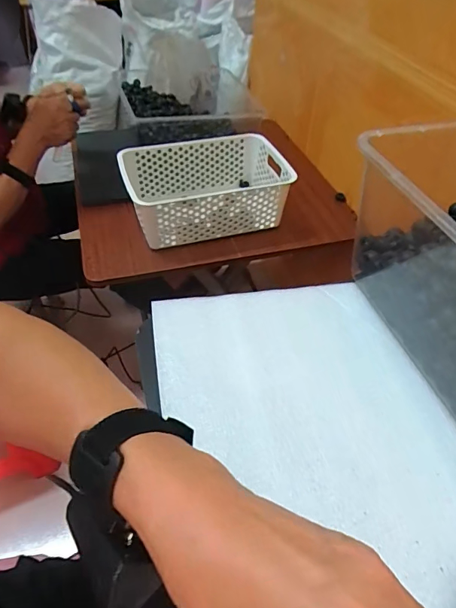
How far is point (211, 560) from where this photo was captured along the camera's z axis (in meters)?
0.17

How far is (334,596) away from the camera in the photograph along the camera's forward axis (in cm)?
15.1

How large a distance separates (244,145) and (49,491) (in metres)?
0.93

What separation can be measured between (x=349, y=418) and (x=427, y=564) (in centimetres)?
10.6

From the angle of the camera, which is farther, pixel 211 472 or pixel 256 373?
pixel 256 373

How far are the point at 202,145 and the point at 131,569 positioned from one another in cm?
82.6

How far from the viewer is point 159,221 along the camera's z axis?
2.535 ft

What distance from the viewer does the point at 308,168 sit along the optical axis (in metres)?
1.03

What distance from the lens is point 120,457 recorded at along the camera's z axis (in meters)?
0.21

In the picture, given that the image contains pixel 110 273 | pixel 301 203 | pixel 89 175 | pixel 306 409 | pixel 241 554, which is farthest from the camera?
pixel 89 175

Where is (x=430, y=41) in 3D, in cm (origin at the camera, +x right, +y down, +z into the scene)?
(61.8, -80.0, 130.4)

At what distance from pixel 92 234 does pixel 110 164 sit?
321 millimetres

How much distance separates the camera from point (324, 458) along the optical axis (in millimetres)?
316

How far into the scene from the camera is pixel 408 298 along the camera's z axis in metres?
0.36

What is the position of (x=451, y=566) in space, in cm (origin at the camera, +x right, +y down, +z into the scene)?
(14.2, 16.6, 27.1)

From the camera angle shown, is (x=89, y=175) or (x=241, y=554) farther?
(x=89, y=175)

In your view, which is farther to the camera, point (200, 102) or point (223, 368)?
point (200, 102)

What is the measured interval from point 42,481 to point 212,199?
806 mm

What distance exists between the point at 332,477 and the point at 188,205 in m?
0.56

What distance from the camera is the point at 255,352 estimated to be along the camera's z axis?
38.1cm

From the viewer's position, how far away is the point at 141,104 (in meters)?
1.00

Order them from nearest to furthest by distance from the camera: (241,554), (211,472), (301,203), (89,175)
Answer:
1. (241,554)
2. (211,472)
3. (301,203)
4. (89,175)

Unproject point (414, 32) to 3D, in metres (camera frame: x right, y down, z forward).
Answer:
(0.557, -0.807, 1.273)
